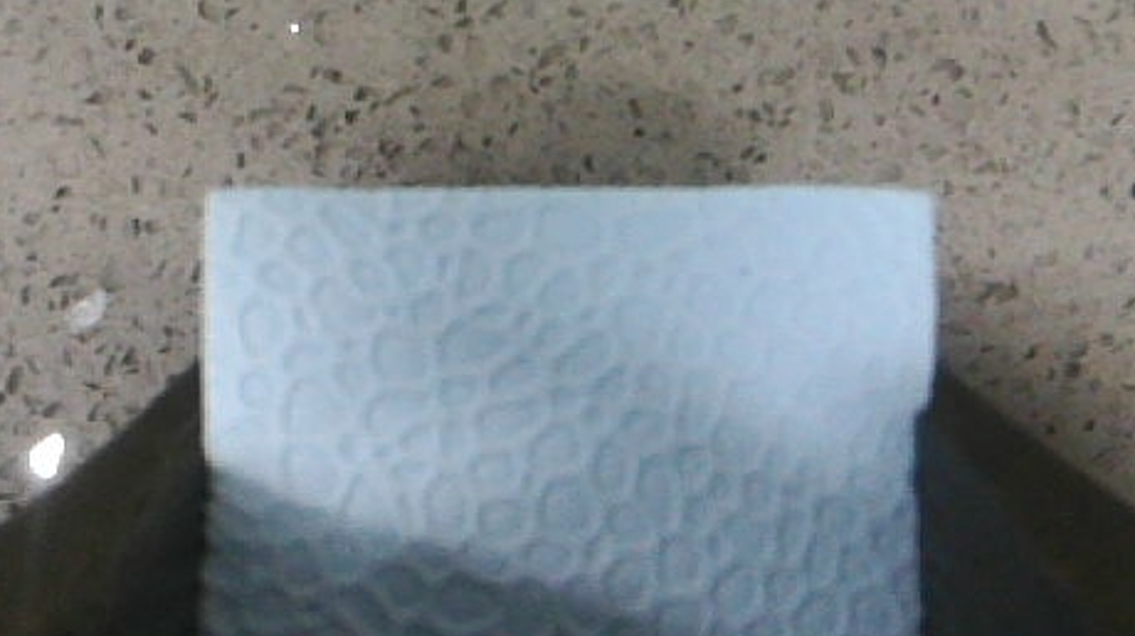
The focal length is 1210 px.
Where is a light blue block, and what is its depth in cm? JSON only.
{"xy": [563, 511], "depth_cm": 9.1}
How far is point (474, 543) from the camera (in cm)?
9.0
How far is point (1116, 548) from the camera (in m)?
0.079
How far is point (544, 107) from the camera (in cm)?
16.1
